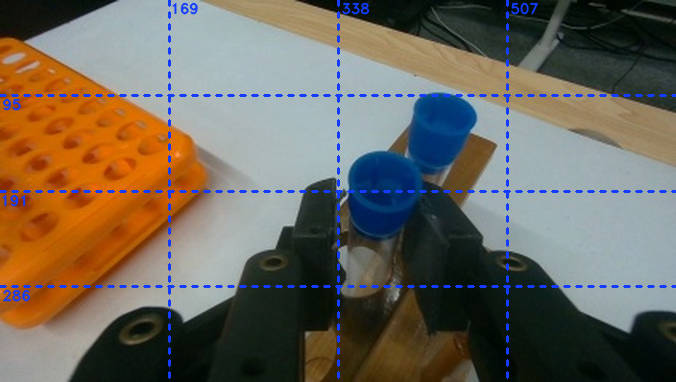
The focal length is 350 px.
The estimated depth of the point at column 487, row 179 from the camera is 236 mm.
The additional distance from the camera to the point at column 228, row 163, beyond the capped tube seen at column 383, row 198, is 177 mm.
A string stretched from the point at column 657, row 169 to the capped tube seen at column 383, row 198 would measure 260 mm.
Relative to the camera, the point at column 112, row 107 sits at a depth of 224 mm.
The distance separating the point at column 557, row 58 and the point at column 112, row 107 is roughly 1633 mm.
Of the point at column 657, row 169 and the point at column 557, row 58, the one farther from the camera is the point at column 557, row 58.
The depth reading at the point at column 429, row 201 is 85 mm.
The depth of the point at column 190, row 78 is 327 mm.
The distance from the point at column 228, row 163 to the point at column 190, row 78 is 126 mm.
